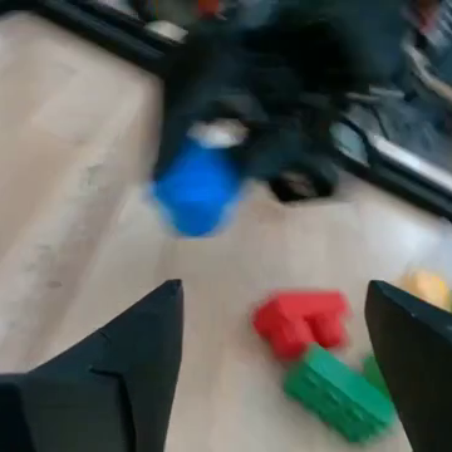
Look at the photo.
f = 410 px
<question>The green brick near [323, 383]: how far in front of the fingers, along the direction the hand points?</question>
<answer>96 mm</answer>
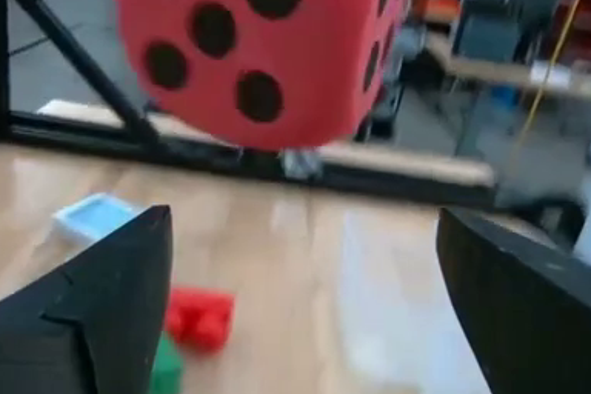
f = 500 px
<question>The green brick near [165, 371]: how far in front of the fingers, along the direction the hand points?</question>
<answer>163 mm</answer>
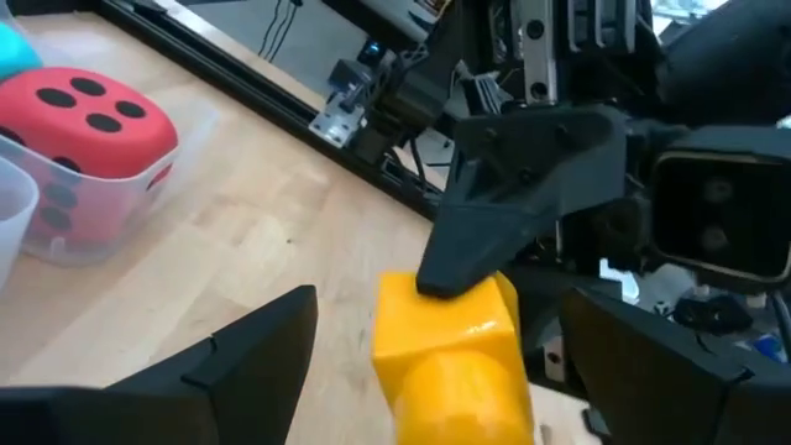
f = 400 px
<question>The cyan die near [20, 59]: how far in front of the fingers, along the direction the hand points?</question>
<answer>152 mm</answer>
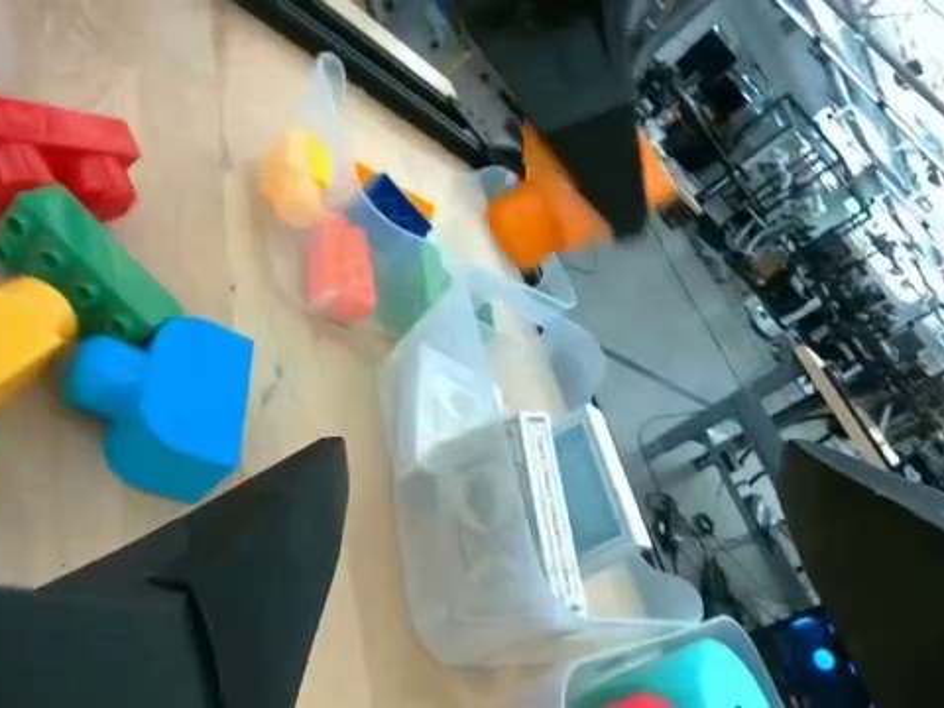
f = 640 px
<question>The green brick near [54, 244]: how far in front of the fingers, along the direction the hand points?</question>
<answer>130 mm</answer>
